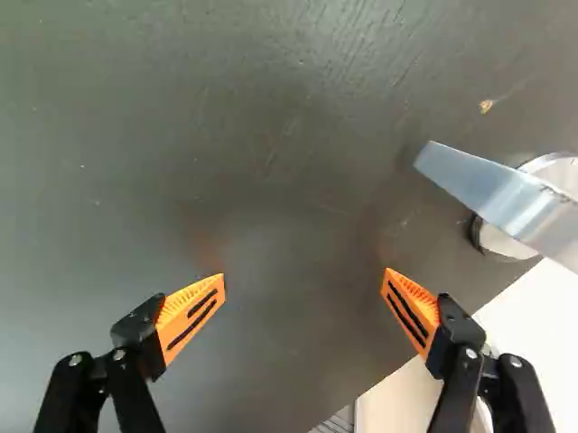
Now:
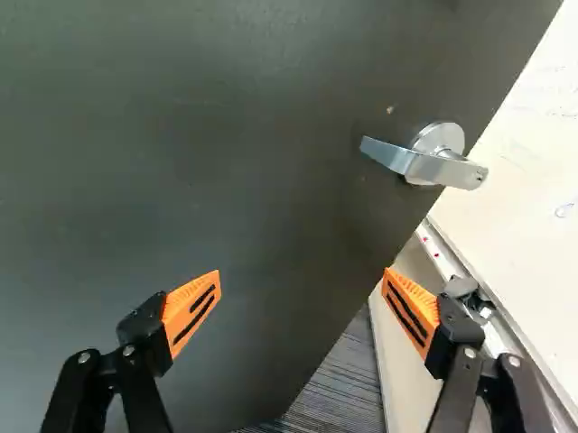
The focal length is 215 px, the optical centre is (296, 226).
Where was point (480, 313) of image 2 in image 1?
hidden
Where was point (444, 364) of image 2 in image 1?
on the gripper
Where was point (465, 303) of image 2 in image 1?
hidden
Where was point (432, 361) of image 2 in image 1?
on the gripper
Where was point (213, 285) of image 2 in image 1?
moved
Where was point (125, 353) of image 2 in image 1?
on the gripper
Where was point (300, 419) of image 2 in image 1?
out of view
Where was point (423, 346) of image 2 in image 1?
on the gripper
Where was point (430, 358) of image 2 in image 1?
on the gripper
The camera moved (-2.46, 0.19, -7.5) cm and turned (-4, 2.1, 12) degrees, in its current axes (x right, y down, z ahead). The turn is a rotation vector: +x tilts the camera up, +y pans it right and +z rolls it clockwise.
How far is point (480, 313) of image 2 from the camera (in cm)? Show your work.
Match in image 1: hidden, so can't triangulate
Estimated depth ≈ 57.4 cm
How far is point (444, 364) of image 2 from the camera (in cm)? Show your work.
Match in image 1: it moves with the camera, so can't triangulate
Estimated depth ≈ 10.9 cm
